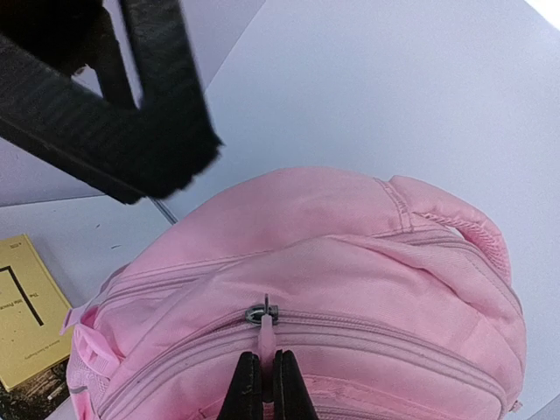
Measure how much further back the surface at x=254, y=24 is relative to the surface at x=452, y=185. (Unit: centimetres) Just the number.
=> 13.4
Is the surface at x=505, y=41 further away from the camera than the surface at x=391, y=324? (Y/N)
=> Y
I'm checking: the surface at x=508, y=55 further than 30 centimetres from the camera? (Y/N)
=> Y
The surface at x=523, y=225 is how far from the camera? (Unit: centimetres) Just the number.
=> 44.3
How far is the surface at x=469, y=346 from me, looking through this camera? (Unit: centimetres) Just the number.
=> 13.7
